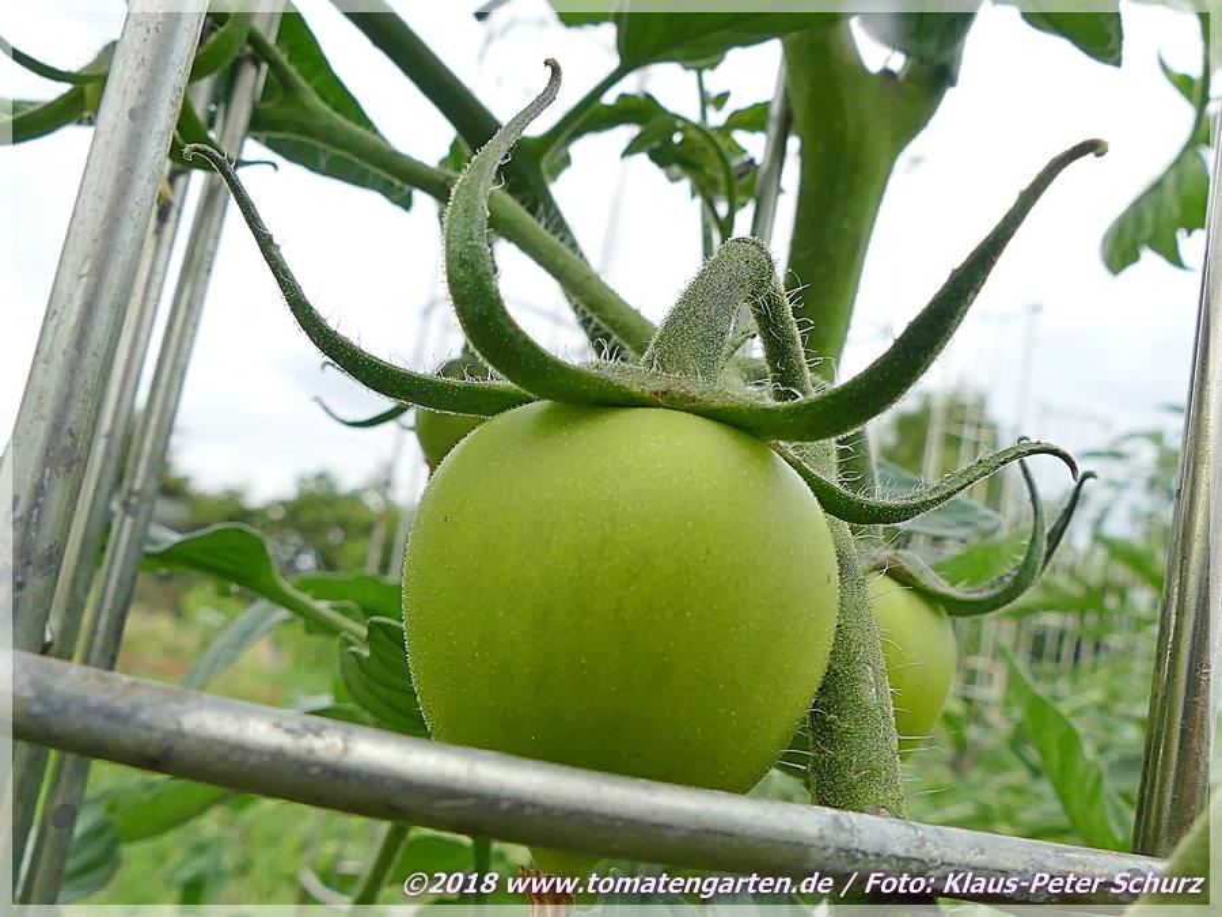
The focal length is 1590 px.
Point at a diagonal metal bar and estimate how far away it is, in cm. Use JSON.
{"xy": [509, 791], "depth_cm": 12.2}
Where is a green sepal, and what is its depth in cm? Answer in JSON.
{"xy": [902, 352], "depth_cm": 14.1}
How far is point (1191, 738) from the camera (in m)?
0.160
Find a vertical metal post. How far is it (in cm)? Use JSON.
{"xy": [143, 469], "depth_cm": 24.7}
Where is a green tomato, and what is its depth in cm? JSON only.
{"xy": [619, 594], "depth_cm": 14.5}
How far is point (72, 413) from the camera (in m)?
0.135
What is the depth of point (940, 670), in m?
0.229
